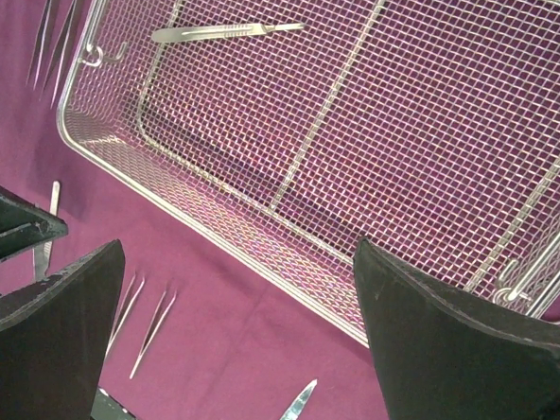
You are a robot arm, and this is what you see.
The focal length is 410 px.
[request] Tell which is farther away: the spot at (282, 243) or the spot at (520, 132).
[reply] the spot at (282, 243)
[request] Report the depth value at the spot at (229, 219). (Unit: millimeters) Write numbers in words.
[reply] three hundred twenty-four millimetres
[request] Can you tell how much farther the camera is from the spot at (548, 153) than from the spot at (470, 338), in millimeters? Write numbers in words.
[reply] one hundred ninety-seven millimetres
[request] How far is the spot at (474, 207) from me, looking through this camera, in millimeters? Write numbers in words.
[reply] two hundred ninety millimetres
[request] What is the distance between the camera and the spot at (296, 93), in millimeters? Write numbers in words.
[reply] three hundred eighteen millimetres
[request] Estimate the true distance between the spot at (229, 219) and the spot at (470, 338). (Unit: millimeters) Write numbers in words.
[reply] two hundred fifty-nine millimetres
